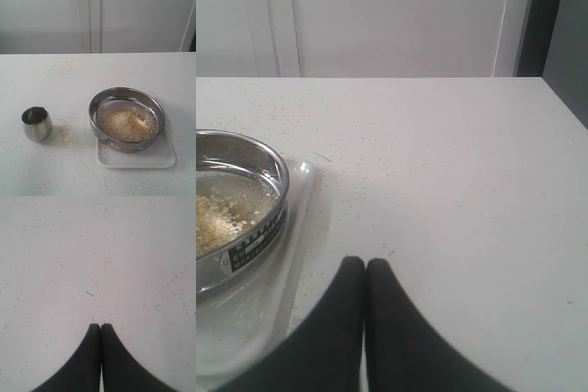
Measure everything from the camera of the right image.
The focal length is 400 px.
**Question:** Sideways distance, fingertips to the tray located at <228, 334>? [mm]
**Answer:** 101 millimeters to the left.

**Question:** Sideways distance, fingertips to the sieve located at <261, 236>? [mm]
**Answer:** 85 millimeters to the left.

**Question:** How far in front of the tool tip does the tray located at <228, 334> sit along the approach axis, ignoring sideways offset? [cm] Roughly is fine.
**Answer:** Approximately 14 centimeters.

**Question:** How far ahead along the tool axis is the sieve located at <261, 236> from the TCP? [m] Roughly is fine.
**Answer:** Approximately 0.20 meters.

